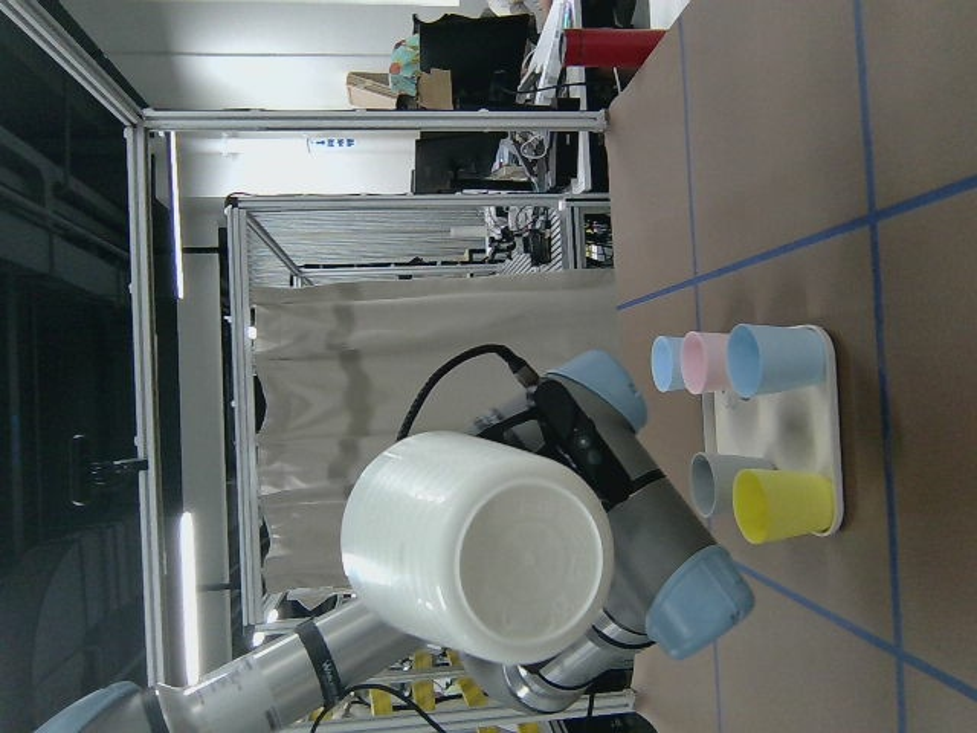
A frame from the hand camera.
If the gripper fingers can only open to 3 centimeters, is the yellow cup at pixel column 779, row 504 narrow enough to fit between them? True or false?
=> False.
Should the pink cup at pixel column 704, row 350 go down or up in the frame in order to reach the yellow cup at pixel column 779, row 504?
=> down
